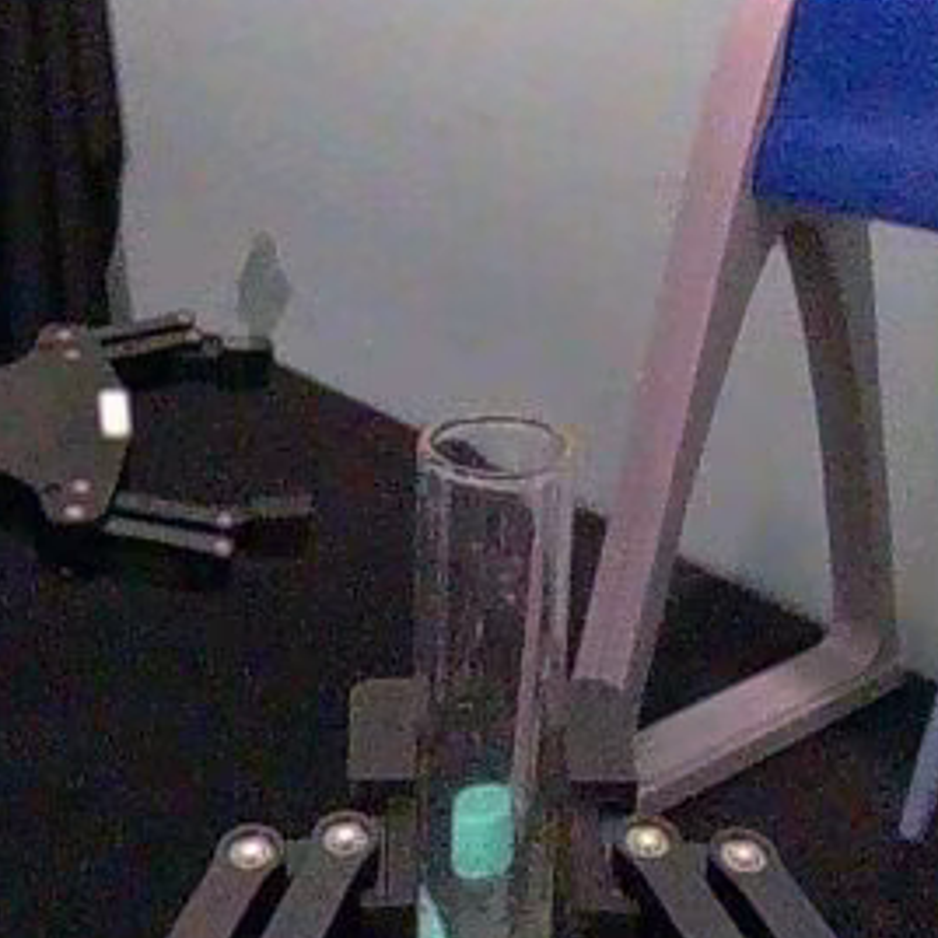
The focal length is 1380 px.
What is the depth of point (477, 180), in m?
0.706
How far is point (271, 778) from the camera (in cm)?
45.2
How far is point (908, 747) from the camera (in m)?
0.478
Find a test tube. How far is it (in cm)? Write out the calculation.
Position in the image: (519, 491)
Endpoints: (429, 707), (559, 710)
Apparent size = √((559 - 429)² + (710 - 707)²) = 130 px
True size ≈ 1.3 cm
Depth = focal length × true size / apparent size = 1380 × 1.3 / 130 = 13.8 cm
